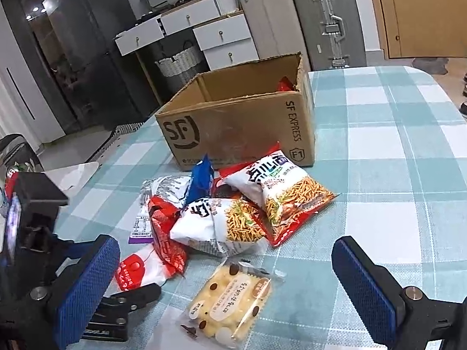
required jaw opening for the white snack bag located at (226, 228): 57 mm
length estimate for the white snack bag located at (226, 228): 84 mm
depth to the box located at (231, 114): 330 mm
distance from the white snack bag located at (226, 228) to the box located at (231, 114): 158 mm
the white snack bag located at (226, 228) distance to camera: 233 mm
